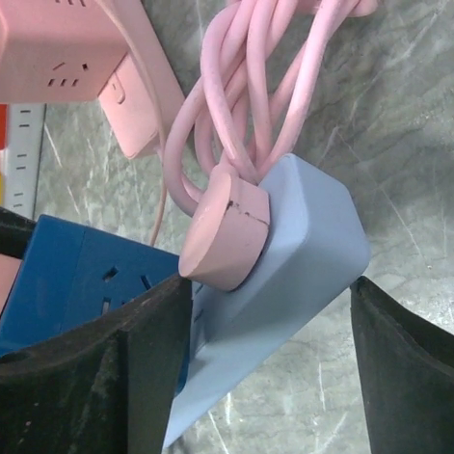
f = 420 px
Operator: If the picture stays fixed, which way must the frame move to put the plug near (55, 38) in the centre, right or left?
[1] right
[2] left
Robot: 2
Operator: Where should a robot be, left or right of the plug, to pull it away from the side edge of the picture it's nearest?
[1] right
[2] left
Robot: 1
